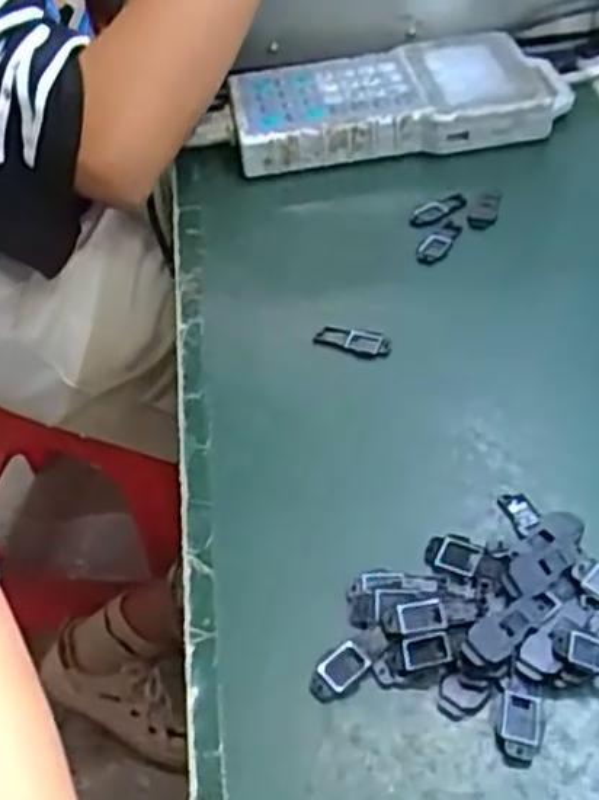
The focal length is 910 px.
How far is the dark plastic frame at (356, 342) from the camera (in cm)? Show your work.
Edge pixels: (314, 335), (390, 348)
Actual size ≈ 4.1 cm
Apparent size = √((390 - 314)² + (348 - 335)²) = 77 px
Depth = focal length · actual size / apparent size = 910 · 4.1 / 77 = 48.5 cm
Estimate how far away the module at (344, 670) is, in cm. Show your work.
Edge pixels: (314, 696), (362, 648)
Actual size ≈ 2.6 cm
Apparent size = √((362 - 314)² + (696 - 648)²) = 68 px
Depth = focal length · actual size / apparent size = 910 · 2.6 / 68 = 34.8 cm
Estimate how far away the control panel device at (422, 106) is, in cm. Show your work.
Edge pixels: (235, 132), (565, 82)
Actual size ≈ 22.8 cm
Apparent size = √((565 - 235)² + (132 - 82)²) = 334 px
Depth = focal length · actual size / apparent size = 910 · 22.8 / 334 = 62.1 cm
